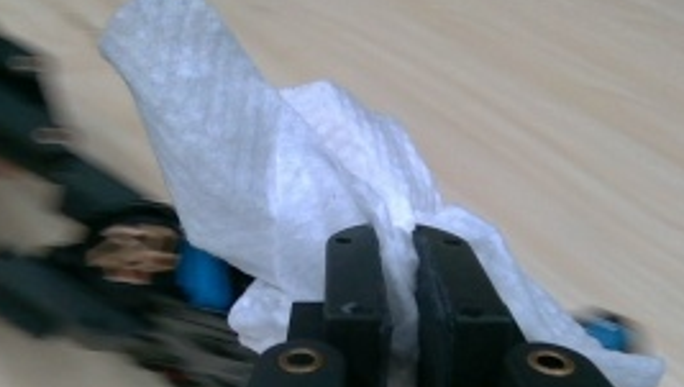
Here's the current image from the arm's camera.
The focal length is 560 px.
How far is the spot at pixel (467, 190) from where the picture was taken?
around 9.2 inches
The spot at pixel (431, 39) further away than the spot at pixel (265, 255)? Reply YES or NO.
YES
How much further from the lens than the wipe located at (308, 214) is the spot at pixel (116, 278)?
around 0.9 inches
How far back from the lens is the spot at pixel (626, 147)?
around 9.9 inches
